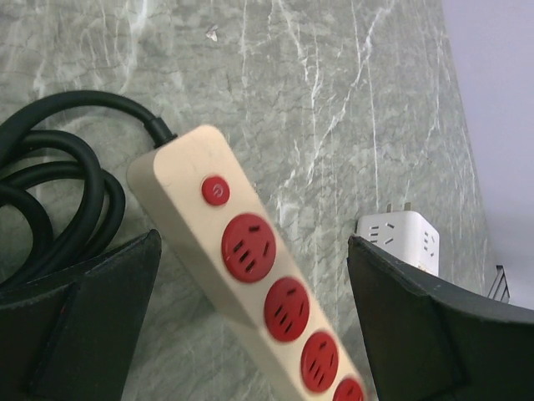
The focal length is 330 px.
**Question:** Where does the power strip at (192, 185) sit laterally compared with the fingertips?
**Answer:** left: 2.8 cm

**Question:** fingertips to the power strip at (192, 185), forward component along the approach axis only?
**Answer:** 1.9 cm

